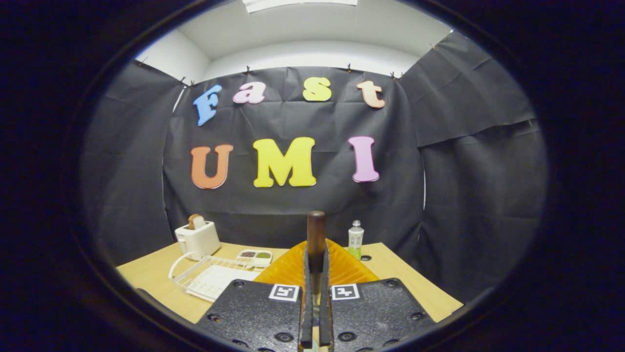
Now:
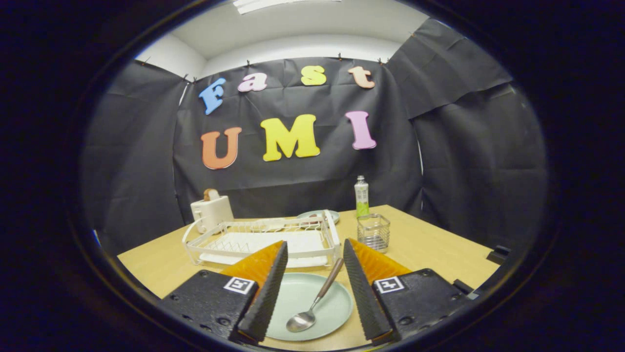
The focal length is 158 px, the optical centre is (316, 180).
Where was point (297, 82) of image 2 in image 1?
[298, 96]
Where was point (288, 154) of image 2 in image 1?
[281, 182]
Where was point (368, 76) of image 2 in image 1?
[378, 93]
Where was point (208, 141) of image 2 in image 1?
[198, 156]
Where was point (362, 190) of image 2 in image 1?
[356, 237]
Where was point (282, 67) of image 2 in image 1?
[284, 77]
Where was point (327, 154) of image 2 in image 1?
[324, 184]
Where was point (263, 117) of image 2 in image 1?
[257, 136]
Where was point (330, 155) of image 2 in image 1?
[327, 186]
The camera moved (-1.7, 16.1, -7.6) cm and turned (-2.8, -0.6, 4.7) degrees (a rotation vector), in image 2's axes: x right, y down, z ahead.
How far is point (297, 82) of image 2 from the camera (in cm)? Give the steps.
In image 1: (298, 96)
Lens distortion: too large to triangulate
Depth by eye ≈ 90.6 cm
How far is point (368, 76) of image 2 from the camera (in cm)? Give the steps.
In image 1: (378, 93)
Lens distortion: too large to triangulate
Depth by eye ≈ 94.6 cm
